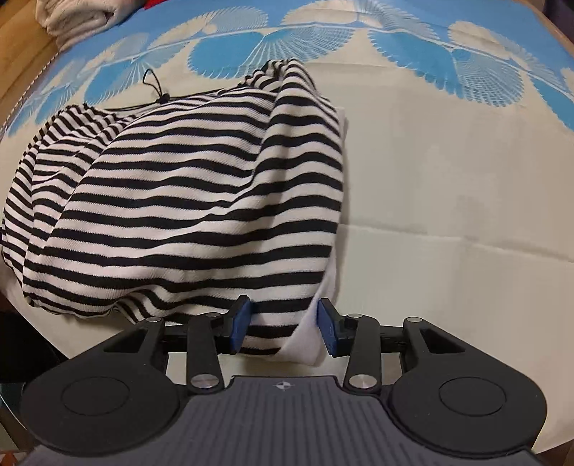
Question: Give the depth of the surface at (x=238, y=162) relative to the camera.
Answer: Approx. 19.2 cm

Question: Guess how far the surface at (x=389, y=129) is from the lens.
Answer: Approx. 24.0 cm

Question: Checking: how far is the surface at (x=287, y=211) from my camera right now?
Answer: Approx. 17.8 cm

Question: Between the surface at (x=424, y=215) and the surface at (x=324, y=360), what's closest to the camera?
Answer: The surface at (x=324, y=360)

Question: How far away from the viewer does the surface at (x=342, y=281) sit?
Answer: Approx. 19.4 cm

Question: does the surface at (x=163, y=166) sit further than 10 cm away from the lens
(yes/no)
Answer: Yes

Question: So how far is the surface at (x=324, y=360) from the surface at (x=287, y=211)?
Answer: Approx. 10.2 cm

